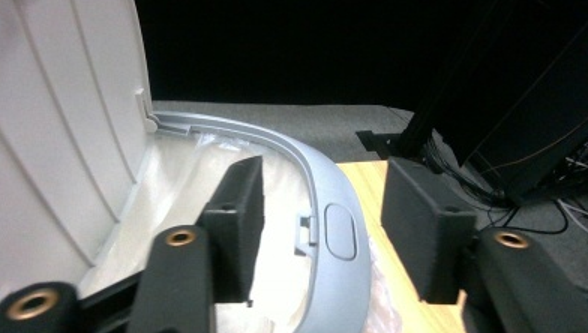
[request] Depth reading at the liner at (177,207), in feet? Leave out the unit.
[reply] 1
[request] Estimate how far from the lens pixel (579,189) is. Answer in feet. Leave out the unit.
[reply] 5
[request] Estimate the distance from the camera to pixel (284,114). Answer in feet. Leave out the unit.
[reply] 5
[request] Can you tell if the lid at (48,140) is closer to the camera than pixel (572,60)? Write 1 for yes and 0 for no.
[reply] 1
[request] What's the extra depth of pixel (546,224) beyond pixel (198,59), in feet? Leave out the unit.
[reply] 1
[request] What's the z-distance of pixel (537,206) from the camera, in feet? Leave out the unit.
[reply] 5
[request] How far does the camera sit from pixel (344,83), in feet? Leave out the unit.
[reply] 5
